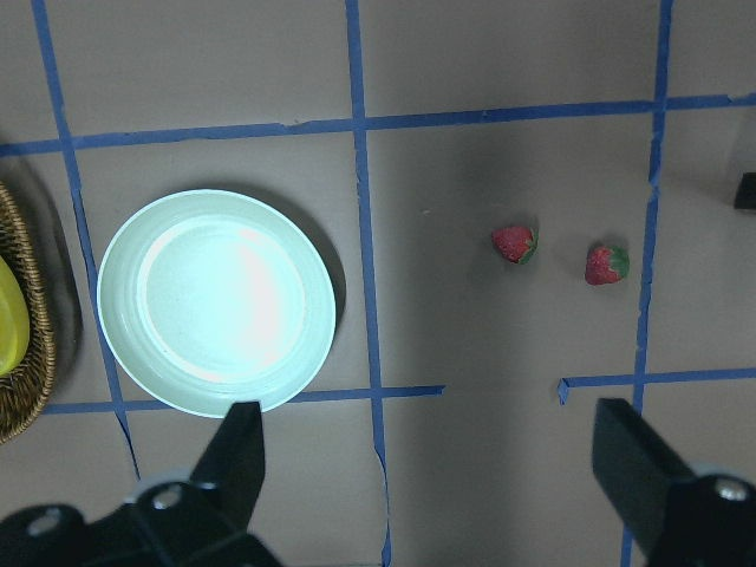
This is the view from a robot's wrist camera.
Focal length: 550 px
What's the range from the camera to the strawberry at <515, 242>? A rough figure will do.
Approx. 439 mm.

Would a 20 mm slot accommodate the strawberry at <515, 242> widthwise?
Nope.

